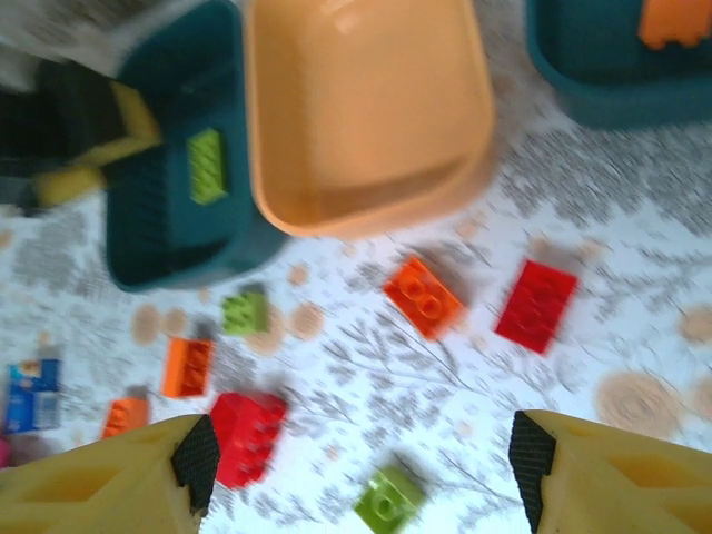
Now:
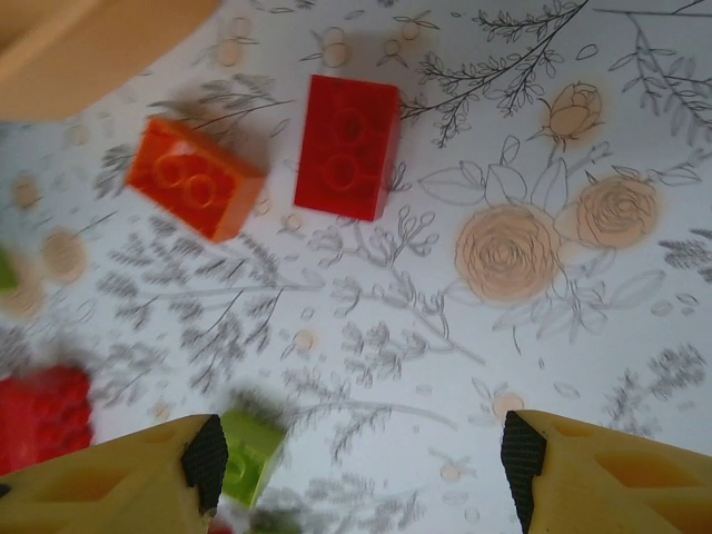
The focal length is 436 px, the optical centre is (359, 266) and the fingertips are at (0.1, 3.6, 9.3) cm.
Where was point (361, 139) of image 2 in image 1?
[548, 304]
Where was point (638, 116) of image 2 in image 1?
out of view
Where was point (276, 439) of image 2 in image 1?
[418, 499]
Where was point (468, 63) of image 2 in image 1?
[629, 275]
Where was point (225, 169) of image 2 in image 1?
[447, 297]
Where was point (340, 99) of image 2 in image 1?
[541, 276]
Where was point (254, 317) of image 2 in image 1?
[431, 402]
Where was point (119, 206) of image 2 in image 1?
[360, 301]
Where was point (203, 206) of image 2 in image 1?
[429, 316]
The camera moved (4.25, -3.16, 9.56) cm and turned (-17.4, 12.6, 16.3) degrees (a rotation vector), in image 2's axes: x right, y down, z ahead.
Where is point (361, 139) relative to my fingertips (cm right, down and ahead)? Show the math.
Same point in image 1: (548, 304)
Lens distortion: small
Corrected for the turn = (548, 304) rotated by (17.4, -12.6, -16.3) degrees = (432, 133)
Disparity in x = 432 − 361 = 71 px
Pixels from centre = 432 − 359 = 73 px
Depth = (focal length × move right − pixels from centre × move ahead) / disparity = (436 × 4.25 − 73 × 9.56) / 71 = (1853 − 697.88) / 71 = 1155.12 / 71 = 16.3 cm
Right of the camera = (x − centre x) × depth / focal length = (361 − 359) × 16.3 / 436 = 0.1 cm
Down from the camera = (y − centre y) × depth / focal length = (139 − 266) × 16.3 / 436 = -4.7 cm
Offset = (right, down, depth) − fingertips = (0.1, -4.7, 16.3) − (0.1, 3.6, 9.3) = (0.0, -8.3, 7.0) cm
If I closed now, would that point be between the fingertips? no
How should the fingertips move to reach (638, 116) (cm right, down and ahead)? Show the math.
Same point in image 1: out of view, so can't triangulate
Estimated depth ≈ 15.0 cm
Right of the camera ≈ 9.7 cm
Down from the camera ≈ -5.3 cm
Offset = (right, down, depth) − fingertips = (9.7, -5.3, 15.0) − (0.1, 3.6, 9.3) = (9.6, -8.9, 5.7) cm
If I closed now, would that point be between the fingertips? no
